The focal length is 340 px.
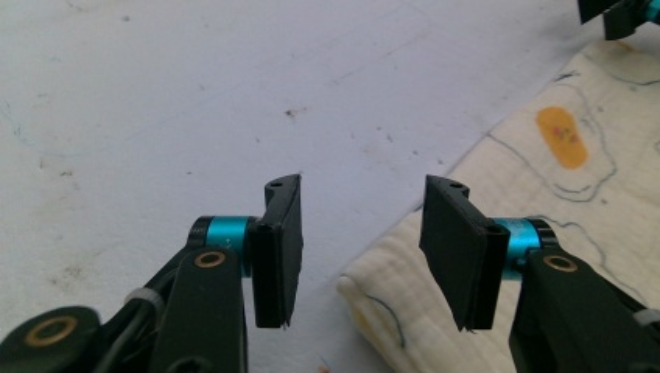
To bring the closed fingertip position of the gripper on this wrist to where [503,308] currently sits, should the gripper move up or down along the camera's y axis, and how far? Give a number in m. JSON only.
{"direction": "down", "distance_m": 0.036}

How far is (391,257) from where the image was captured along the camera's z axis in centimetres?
11.4

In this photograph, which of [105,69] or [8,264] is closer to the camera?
[8,264]

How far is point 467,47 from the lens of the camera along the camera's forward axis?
10.15 inches

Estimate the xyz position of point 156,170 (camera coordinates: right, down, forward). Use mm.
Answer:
(-85, -8, 165)

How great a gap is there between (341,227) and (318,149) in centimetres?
4.8

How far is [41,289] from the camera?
128mm

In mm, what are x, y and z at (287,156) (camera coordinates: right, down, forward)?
(-23, -16, 178)

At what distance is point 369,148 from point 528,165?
0.087 meters

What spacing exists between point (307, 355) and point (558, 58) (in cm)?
28.0

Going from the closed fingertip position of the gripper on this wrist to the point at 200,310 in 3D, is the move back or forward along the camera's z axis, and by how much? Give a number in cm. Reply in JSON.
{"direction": "back", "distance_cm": 5.9}

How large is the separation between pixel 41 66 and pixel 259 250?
0.741 feet

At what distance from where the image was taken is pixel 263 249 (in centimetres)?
7.4

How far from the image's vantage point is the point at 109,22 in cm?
24.0

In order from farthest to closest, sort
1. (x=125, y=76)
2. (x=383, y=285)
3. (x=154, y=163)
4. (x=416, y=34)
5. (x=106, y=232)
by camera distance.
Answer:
(x=416, y=34)
(x=125, y=76)
(x=154, y=163)
(x=106, y=232)
(x=383, y=285)

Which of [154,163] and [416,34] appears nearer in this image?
[154,163]

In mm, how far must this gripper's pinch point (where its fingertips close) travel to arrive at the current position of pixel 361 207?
49

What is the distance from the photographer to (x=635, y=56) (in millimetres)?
261

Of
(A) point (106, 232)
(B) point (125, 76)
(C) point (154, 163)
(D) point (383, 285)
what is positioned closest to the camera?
(D) point (383, 285)

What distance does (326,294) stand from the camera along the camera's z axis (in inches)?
5.34

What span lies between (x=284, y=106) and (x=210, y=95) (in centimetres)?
4.5

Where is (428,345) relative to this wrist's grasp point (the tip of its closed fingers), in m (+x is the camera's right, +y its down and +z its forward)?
(0.025, 0.048, 0.004)

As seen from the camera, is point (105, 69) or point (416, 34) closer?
point (105, 69)

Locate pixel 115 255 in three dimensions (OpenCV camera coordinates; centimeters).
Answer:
(-8.8, 2.9, 13.8)

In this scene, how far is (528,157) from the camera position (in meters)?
0.186

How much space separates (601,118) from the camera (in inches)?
8.52

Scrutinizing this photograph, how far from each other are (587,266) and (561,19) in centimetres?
32.5
